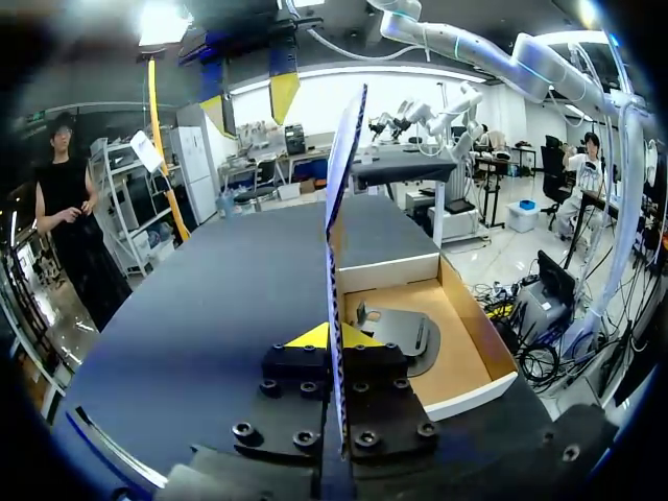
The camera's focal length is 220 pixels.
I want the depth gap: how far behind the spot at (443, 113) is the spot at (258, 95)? 269.9 cm
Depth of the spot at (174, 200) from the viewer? 86.7 cm
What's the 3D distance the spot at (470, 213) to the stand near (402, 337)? 181.6 cm
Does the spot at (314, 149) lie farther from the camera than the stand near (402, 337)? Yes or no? yes
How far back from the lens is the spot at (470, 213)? 160.6 cm
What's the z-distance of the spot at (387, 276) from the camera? 28.0 cm
